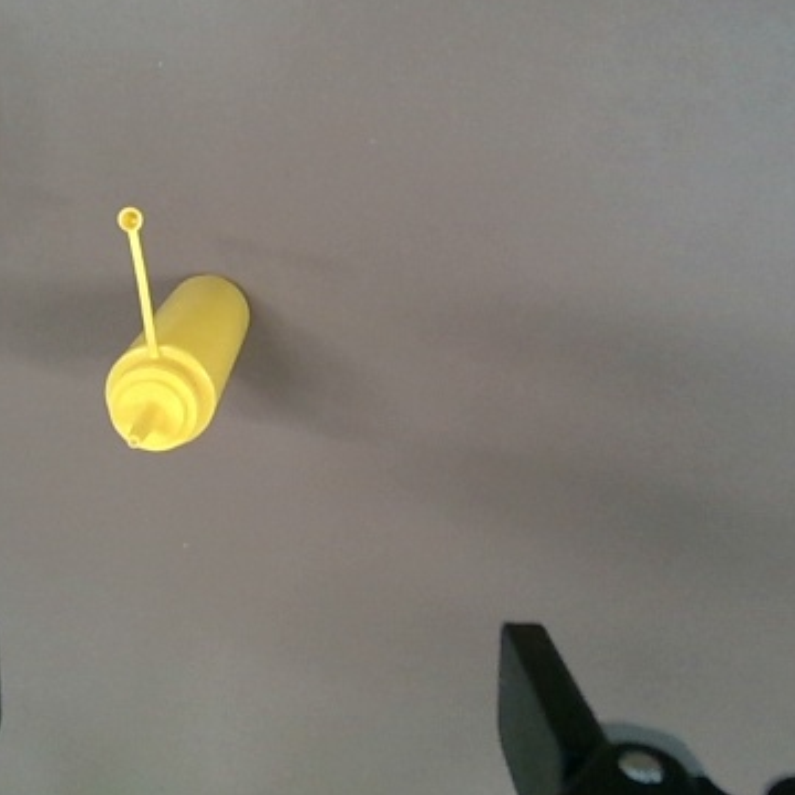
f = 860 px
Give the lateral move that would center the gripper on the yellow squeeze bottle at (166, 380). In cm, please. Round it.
5 left
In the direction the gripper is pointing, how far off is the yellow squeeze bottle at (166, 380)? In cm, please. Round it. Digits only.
19
